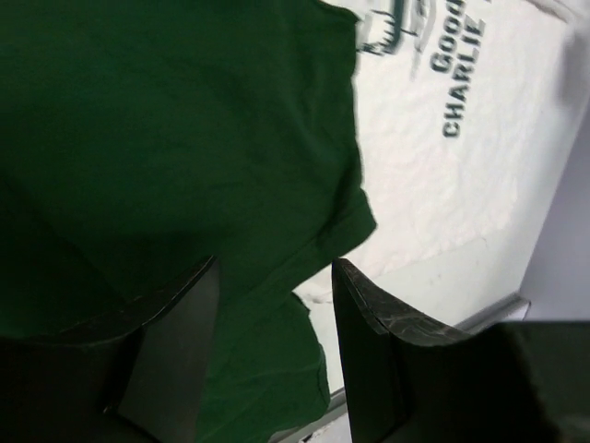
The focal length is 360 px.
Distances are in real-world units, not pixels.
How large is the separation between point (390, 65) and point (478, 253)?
1.108 ft

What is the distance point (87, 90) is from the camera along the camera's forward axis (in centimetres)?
15.7

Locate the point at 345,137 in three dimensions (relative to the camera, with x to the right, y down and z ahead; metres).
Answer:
(0.041, -0.063, 0.261)

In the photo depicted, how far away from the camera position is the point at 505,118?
1.340 ft

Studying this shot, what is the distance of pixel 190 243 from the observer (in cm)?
21.3

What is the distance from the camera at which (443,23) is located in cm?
29.0

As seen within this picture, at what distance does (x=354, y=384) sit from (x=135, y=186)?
142 mm

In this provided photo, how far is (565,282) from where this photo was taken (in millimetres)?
688

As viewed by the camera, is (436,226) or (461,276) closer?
(436,226)

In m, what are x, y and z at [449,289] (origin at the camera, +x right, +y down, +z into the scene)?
(0.216, 0.086, 0.481)

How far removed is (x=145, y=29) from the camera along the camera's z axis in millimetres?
161

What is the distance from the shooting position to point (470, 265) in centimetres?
49.7

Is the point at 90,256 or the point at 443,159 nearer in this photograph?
the point at 90,256

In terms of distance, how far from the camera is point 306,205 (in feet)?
0.843

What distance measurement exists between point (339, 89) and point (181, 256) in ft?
0.487

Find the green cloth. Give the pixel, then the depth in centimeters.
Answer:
[184, 137], 19.0 centimeters

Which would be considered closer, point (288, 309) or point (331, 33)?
point (331, 33)

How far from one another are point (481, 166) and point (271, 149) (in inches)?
11.87
